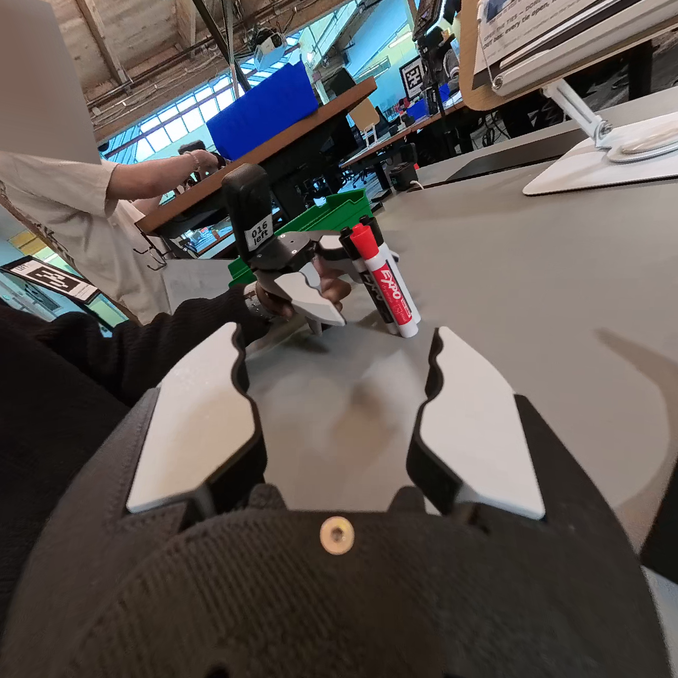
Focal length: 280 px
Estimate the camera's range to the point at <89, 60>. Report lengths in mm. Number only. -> 3878
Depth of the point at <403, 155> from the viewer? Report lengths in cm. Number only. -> 76.9
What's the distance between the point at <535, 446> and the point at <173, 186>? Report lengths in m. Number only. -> 0.941
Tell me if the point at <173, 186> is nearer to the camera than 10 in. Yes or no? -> No.
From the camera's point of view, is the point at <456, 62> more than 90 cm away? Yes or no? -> Yes.
